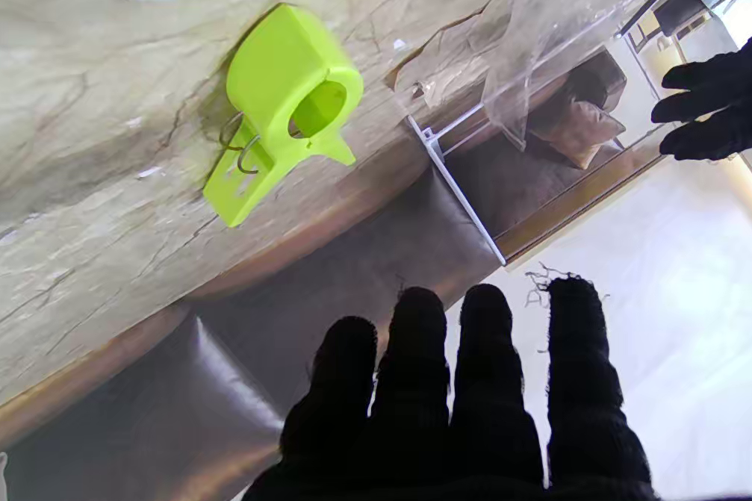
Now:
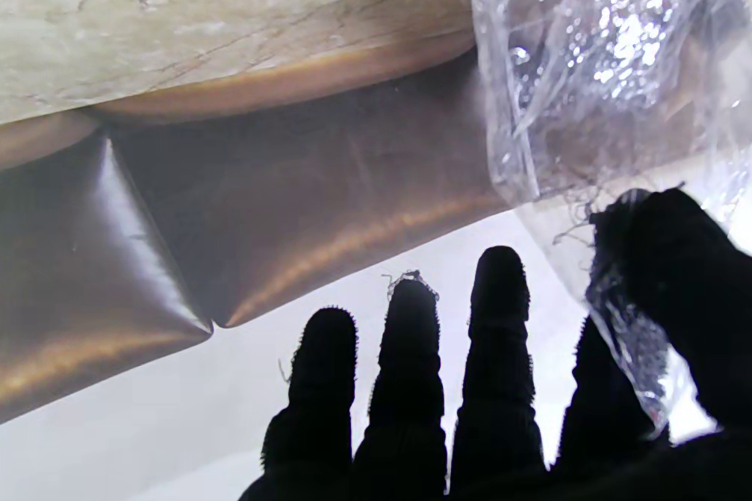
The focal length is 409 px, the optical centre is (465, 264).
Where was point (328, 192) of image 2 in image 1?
[356, 304]
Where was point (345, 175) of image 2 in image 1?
[365, 287]
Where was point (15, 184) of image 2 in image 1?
[142, 368]
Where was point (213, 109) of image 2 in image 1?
[262, 272]
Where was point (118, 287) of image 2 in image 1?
[229, 420]
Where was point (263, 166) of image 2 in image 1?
[306, 300]
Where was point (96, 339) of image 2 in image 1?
[224, 465]
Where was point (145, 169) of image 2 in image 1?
[228, 329]
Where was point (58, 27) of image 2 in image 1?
[190, 258]
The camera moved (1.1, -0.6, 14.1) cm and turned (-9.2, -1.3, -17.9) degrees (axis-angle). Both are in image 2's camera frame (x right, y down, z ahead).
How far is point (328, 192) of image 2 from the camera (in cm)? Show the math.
Same point in image 1: (356, 304)
Lens distortion: small
Corrected for the turn = (356, 304) rotated by (9.2, 1.3, 17.9) degrees = (369, 205)
Parallax in x = 369 - 328 = 41 px
Pixels from centre = 369 - 465 = -96 px
Depth = (focal length × move right - pixels from centre × move ahead) / parallax = (409 × 1.1 - (-96) × 14.1) / 41 = (449.9 - (-1353.6)) / 41 = 1803.5 / 41 = 44.0 cm
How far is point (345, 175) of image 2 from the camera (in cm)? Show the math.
Same point in image 1: (365, 287)
Lens distortion: small
Corrected for the turn = (365, 287) rotated by (9.2, 1.3, 17.9) degrees = (382, 192)
Parallax in x = 382 - 345 = 37 px
Pixels from centre = 382 - 465 = -83 px
Depth = (focal length × move right - pixels from centre × move ahead) / parallax = (409 × 1.1 - (-83) × 14.1) / 37 = (449.9 - (-1170.3)) / 37 = 1620.2 / 37 = 43.8 cm
